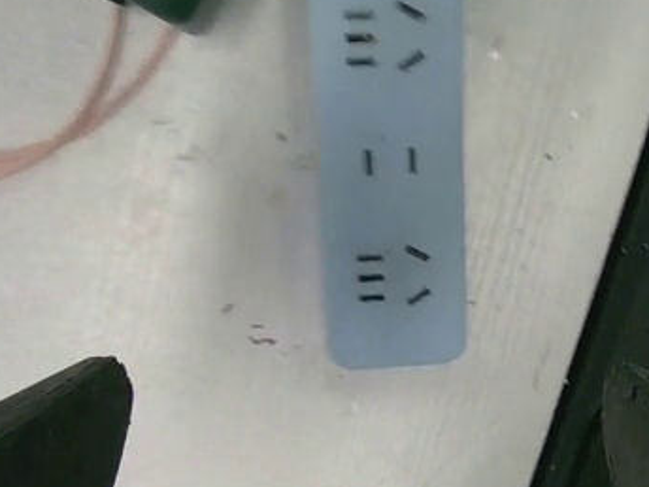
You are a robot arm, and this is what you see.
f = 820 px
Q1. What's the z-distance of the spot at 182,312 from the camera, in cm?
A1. The depth of the spot at 182,312 is 28 centimeters.

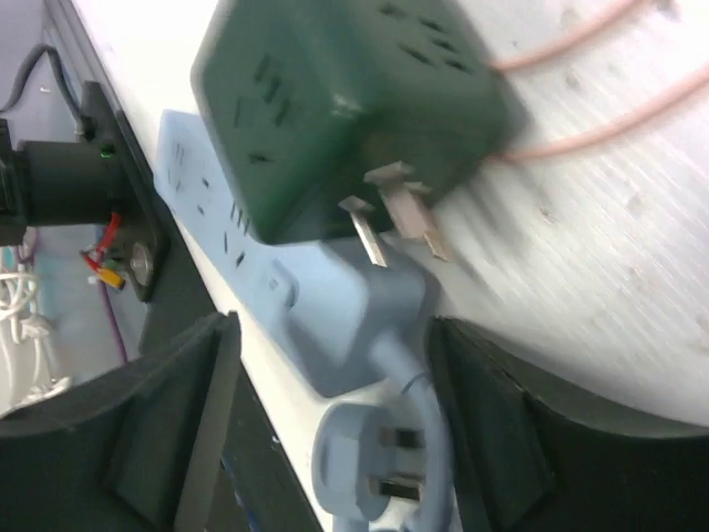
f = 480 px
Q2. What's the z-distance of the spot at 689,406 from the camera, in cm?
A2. The depth of the spot at 689,406 is 10 centimeters.

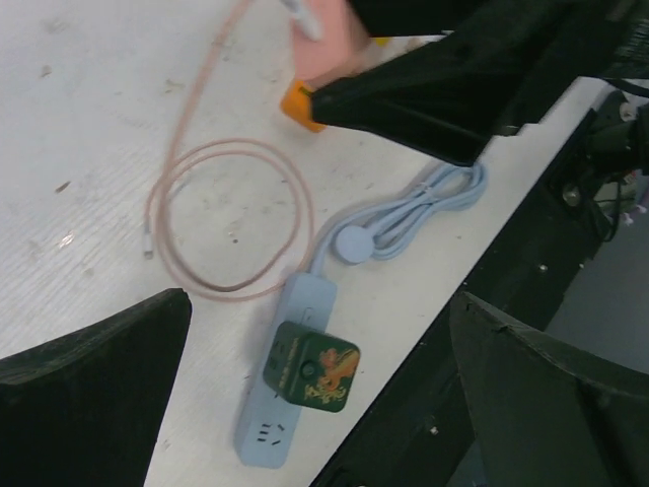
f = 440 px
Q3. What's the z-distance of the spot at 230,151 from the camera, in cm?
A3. The depth of the spot at 230,151 is 41 centimeters.

